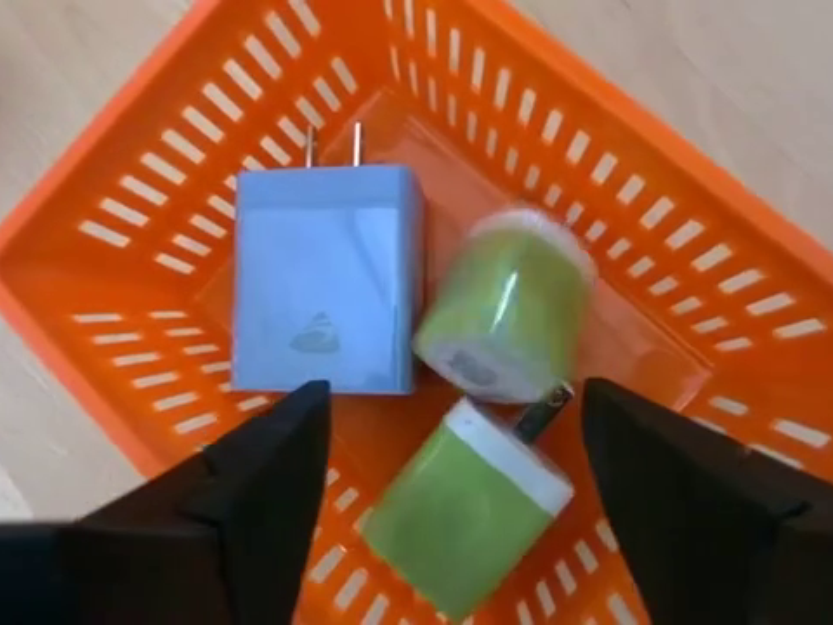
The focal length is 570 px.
Would panning the wrist camera slightly right bring the orange basket @ <759, 372> nearer the image centre?
Answer:
yes
Which way should a virtual pan shift the view, right or left, so that the orange basket @ <759, 372> drifts toward the edge?
Answer:
left
